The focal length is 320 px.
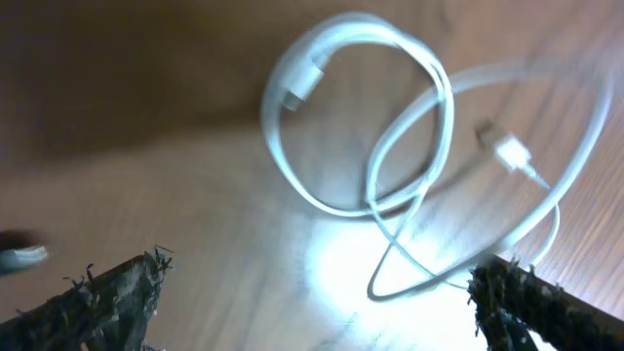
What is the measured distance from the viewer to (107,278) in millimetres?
79

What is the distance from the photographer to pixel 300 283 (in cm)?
18.0

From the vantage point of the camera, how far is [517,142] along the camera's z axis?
196mm

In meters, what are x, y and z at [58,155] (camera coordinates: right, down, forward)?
(-0.113, -0.008, 0.141)

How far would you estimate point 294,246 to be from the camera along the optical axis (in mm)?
175

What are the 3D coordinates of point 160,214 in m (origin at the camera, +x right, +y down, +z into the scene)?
(-0.074, 0.020, 0.156)

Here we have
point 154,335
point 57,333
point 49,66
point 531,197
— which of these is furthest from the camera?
point 531,197

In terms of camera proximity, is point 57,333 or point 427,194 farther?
point 427,194

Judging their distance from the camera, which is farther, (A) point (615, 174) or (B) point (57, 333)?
(A) point (615, 174)

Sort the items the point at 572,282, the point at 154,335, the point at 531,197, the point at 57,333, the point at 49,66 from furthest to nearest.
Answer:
the point at 572,282
the point at 531,197
the point at 154,335
the point at 49,66
the point at 57,333

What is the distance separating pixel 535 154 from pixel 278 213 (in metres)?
0.168

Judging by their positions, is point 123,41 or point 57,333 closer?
point 57,333

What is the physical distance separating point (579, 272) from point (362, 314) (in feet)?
0.556

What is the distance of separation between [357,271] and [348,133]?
0.082 meters

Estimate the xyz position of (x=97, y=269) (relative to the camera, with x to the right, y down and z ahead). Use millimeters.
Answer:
(-104, 47, 154)

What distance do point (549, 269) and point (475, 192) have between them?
0.298 ft

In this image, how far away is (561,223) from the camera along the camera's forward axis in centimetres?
21.6

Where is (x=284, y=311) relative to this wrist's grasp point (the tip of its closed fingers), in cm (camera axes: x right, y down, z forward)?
(-1.4, 4.4, 8.6)

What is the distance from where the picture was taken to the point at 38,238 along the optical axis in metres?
0.146

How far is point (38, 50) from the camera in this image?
132 millimetres

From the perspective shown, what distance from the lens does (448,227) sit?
0.642ft

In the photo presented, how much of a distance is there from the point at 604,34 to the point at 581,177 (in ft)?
0.299

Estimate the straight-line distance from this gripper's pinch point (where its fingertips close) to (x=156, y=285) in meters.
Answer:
0.048

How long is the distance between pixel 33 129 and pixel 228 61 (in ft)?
0.295

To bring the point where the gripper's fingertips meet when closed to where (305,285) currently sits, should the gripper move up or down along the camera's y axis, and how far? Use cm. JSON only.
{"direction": "down", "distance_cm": 2.9}

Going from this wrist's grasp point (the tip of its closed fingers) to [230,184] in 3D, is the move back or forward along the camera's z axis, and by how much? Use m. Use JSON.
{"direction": "forward", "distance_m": 0.066}

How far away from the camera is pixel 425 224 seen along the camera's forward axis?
191 millimetres
